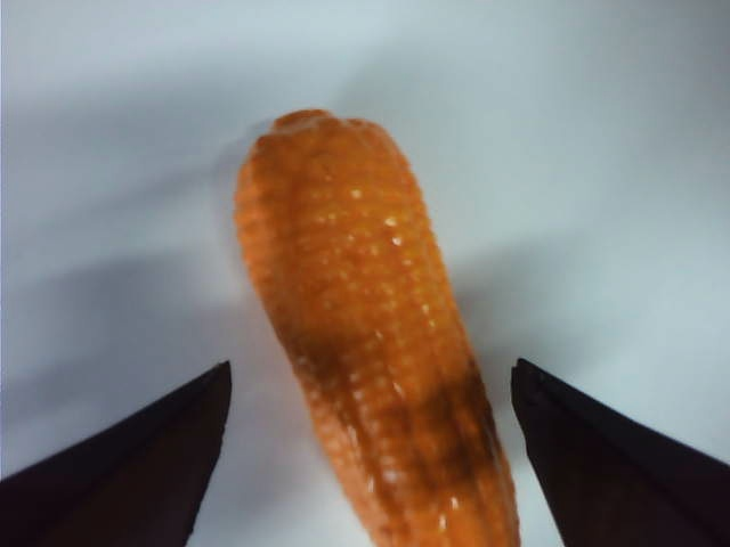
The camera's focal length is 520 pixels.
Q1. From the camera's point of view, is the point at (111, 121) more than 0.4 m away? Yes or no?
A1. No

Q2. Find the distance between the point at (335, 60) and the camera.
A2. About 0.182 m

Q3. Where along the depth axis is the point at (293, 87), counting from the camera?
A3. About 0.179 m

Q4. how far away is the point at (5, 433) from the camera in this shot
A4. About 0.156 m

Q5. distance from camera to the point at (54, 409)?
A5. About 0.158 m

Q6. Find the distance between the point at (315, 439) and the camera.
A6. About 0.168 m

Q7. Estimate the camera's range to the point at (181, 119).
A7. About 0.173 m

